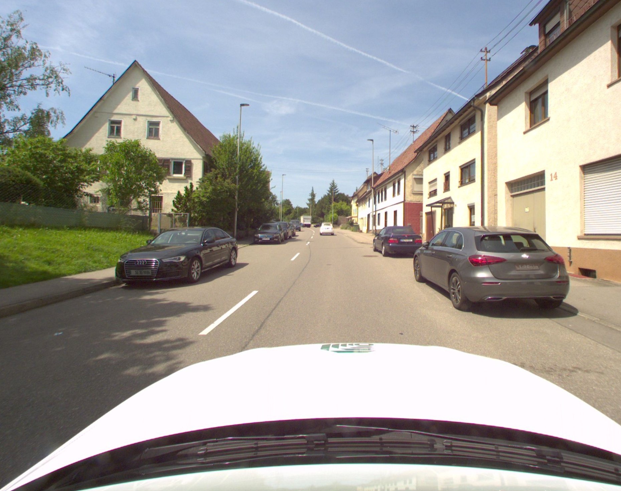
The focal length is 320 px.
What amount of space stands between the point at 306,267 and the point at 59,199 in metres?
13.8

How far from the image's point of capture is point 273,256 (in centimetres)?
1515

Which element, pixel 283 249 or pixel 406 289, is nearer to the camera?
pixel 406 289

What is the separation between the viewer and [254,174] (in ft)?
79.6

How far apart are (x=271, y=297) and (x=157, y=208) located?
18873 millimetres

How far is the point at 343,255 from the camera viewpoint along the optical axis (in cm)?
1476

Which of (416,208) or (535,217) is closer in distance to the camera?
(535,217)

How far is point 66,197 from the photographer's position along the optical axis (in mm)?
17096

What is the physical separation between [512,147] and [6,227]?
1663 cm

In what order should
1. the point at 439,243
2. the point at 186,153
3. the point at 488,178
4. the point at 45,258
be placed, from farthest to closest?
the point at 186,153 > the point at 488,178 > the point at 45,258 > the point at 439,243

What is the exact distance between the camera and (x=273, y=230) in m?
23.3

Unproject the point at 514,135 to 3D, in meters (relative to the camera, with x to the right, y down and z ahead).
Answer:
(7.53, -3.98, 10.96)

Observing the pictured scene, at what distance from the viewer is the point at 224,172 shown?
2380cm

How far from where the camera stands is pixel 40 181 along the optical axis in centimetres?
1404

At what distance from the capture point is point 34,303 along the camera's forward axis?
22.2 feet

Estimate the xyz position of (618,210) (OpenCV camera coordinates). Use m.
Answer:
(7.19, -0.78, 6.83)

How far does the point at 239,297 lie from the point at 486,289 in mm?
4684

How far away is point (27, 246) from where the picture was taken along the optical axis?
1002cm

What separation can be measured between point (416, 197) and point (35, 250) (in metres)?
21.2

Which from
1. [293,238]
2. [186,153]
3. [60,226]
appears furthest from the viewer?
[293,238]

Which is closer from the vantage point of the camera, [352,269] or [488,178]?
[352,269]

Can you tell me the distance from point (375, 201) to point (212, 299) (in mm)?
30575

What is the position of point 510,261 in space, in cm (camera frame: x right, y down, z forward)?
(319, 26, 490)
